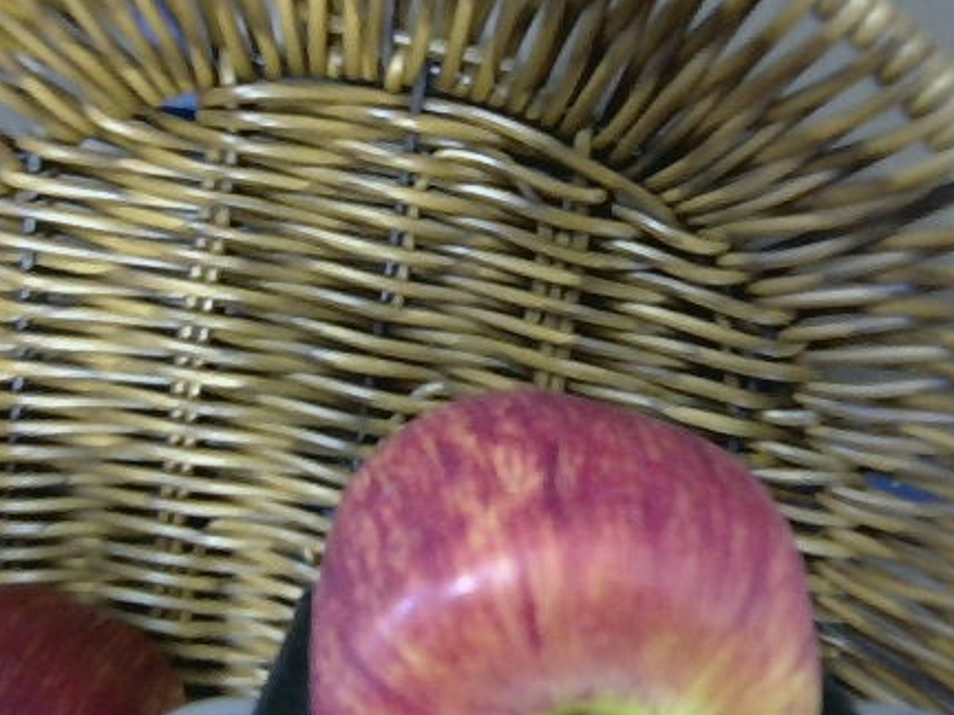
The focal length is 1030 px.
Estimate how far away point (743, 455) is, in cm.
18.9
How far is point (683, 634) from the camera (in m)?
0.106
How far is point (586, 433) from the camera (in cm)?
11.9
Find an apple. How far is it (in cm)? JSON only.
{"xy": [566, 643], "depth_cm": 10.5}
